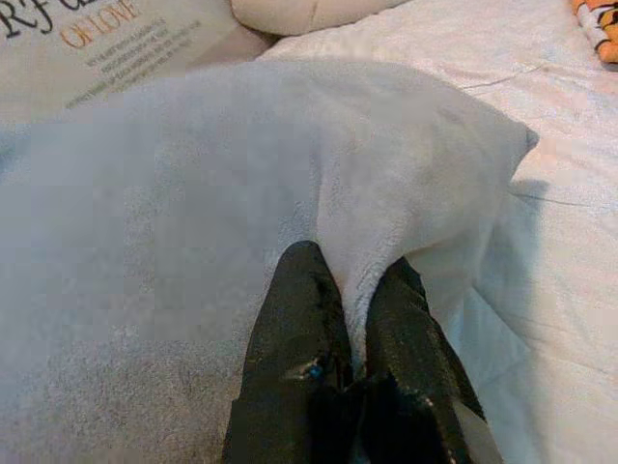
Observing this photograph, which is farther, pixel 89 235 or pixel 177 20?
pixel 177 20

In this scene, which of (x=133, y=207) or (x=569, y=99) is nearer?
(x=133, y=207)

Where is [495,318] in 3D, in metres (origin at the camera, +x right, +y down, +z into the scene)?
(0.118, 0.056, 0.245)

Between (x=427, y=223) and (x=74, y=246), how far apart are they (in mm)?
87

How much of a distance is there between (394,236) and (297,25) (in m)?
1.102

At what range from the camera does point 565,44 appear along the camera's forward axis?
477 millimetres

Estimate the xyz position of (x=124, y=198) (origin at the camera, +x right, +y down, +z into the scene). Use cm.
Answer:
(-5.2, -0.9, 11.0)

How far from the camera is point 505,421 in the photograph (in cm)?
20.2

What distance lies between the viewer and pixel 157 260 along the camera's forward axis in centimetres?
9.8

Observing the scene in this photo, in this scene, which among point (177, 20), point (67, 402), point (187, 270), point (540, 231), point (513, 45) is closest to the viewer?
point (67, 402)

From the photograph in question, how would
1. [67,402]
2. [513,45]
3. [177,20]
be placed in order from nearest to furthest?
1. [67,402]
2. [513,45]
3. [177,20]

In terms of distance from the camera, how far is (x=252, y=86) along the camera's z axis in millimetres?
141

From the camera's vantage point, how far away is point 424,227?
8.7 cm

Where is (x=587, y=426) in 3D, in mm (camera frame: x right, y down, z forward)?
(135, 95, 189)

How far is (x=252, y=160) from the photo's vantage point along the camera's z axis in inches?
4.66

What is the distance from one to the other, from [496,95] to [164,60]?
26.80 inches

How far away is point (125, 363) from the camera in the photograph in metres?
0.081

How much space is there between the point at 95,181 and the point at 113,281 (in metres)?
0.037

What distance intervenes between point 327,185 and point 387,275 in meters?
0.036

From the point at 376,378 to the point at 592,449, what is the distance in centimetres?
18.9

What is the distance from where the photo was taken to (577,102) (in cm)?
38.2

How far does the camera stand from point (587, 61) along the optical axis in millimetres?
431

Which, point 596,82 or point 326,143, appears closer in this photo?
point 326,143
